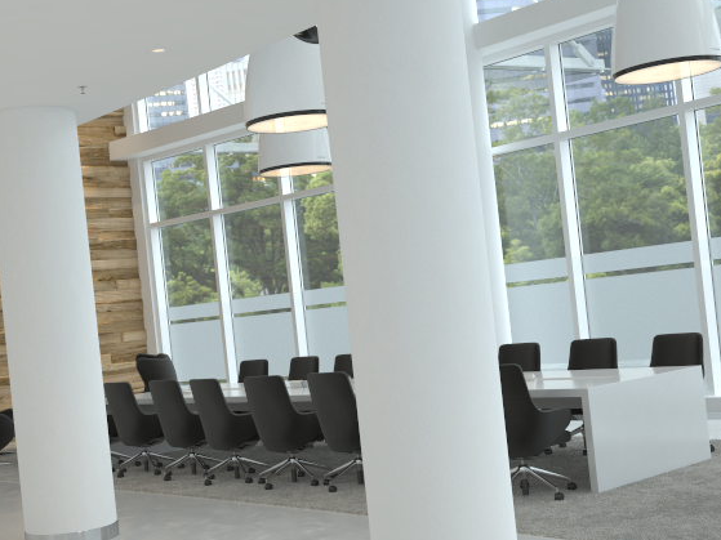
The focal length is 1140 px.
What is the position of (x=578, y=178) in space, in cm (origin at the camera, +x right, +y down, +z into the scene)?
(245, -103, 1313)

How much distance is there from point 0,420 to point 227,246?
523 centimetres

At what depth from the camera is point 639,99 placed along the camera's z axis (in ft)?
41.0

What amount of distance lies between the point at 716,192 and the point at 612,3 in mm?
2218

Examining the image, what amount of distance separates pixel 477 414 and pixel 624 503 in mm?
2958

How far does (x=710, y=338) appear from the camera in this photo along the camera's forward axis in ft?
38.9

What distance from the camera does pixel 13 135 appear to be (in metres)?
7.89

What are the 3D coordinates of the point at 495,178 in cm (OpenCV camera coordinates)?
(162, -110, 1400)

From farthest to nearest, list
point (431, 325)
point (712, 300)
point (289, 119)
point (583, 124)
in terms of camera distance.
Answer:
point (583, 124), point (712, 300), point (289, 119), point (431, 325)

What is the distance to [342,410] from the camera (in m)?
9.09

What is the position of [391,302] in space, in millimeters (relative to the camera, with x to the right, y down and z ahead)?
(131, 140, 4953)

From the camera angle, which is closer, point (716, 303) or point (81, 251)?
point (81, 251)

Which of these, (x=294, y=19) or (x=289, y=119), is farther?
(x=289, y=119)

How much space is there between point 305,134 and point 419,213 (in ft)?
25.9

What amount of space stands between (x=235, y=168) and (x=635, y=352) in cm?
719

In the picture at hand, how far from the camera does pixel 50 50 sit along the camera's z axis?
6490 millimetres

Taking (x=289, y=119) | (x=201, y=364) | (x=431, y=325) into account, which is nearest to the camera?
(x=431, y=325)

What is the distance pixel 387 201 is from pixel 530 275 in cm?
894

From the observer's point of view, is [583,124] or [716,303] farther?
[583,124]

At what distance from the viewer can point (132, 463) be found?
1139cm

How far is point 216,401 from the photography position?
33.0ft

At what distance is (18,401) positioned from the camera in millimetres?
7901

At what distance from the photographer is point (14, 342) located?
311 inches
